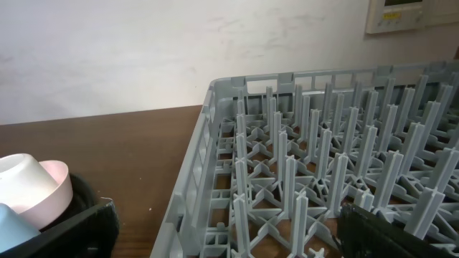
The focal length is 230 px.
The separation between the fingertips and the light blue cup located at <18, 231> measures 259 mm.
